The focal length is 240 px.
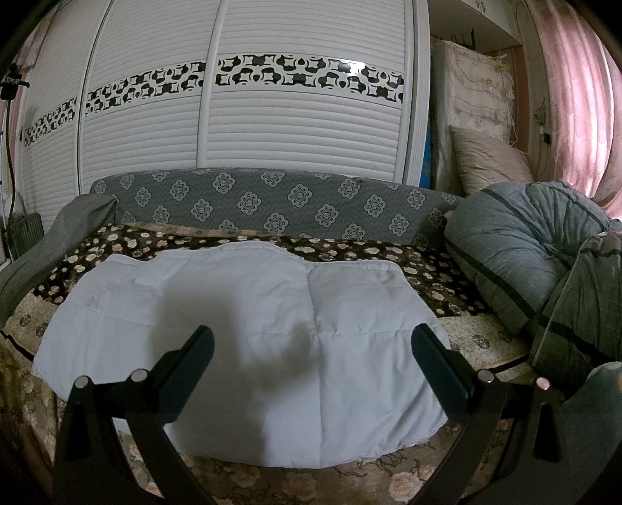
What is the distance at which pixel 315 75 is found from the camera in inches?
33.63

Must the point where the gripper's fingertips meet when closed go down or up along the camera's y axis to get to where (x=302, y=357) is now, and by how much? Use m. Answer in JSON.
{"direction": "down", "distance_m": 0.079}

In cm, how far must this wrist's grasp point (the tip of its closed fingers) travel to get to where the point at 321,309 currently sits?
19.6

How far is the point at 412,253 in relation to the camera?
883mm

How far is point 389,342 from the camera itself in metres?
0.290

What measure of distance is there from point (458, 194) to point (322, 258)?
100.0 centimetres

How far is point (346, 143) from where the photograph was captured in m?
1.018

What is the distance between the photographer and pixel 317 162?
3.394ft

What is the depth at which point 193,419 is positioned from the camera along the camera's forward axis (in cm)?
18.1

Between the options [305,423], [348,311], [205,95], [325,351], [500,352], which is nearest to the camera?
[305,423]

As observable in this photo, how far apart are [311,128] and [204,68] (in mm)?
610

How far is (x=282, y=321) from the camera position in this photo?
0.293 metres

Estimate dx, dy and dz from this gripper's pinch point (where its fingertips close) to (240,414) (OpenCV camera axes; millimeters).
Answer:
(-73, 123, 69)

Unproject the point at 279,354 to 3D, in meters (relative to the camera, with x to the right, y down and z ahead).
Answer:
(-0.037, 0.112, 0.257)

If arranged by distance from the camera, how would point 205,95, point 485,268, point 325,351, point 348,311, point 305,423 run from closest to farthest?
point 305,423 < point 325,351 < point 348,311 < point 485,268 < point 205,95

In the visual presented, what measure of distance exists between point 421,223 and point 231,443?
38.99 inches

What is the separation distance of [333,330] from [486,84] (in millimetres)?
1665

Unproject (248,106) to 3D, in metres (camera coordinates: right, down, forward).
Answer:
(-0.281, -0.652, 0.888)

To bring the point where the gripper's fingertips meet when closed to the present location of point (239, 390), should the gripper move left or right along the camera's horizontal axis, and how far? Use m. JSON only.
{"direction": "left", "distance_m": 0.078}

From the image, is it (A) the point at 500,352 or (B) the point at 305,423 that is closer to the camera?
(B) the point at 305,423

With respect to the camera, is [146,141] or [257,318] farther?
[146,141]

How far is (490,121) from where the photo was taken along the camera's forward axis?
39.57 inches

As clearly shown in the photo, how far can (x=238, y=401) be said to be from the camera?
208mm

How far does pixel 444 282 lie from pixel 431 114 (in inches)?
39.77

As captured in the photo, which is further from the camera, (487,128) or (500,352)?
(487,128)

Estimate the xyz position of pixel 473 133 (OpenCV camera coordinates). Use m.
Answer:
(0.874, -0.663, 0.977)

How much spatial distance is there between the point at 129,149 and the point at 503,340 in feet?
5.319
